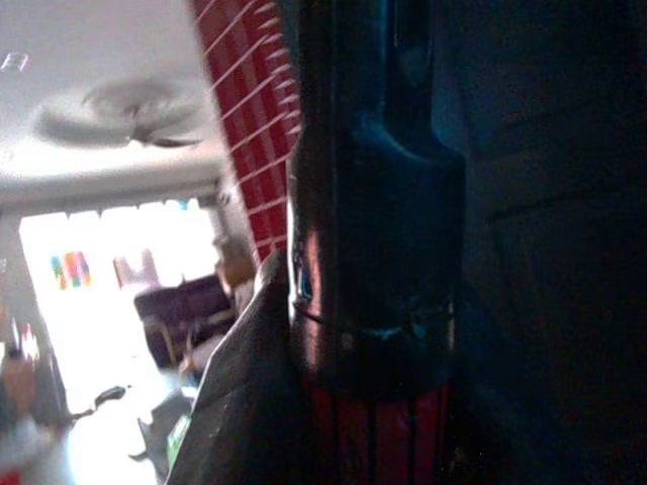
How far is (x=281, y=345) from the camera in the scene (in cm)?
6.4

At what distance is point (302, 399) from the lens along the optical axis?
0.061 m

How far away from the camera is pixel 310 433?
0.061 metres

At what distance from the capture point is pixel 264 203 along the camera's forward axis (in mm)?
613

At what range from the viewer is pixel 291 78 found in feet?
1.700

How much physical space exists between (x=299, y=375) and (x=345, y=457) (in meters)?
0.013

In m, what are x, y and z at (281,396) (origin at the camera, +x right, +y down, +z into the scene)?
(-0.006, 0.022, 0.059)

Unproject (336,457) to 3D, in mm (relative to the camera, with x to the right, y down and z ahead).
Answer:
(2, 31, 60)

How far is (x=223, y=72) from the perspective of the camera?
602 millimetres

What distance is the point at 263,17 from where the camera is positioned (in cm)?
52.6

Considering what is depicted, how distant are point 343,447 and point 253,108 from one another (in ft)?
1.876

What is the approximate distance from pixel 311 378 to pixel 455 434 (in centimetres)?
2.1

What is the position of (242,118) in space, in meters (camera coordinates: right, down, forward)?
(-0.117, -0.181, 0.599)

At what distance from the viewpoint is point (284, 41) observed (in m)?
0.515

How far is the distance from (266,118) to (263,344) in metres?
0.540

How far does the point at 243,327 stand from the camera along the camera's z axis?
68 mm

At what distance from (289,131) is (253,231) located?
17.9 cm
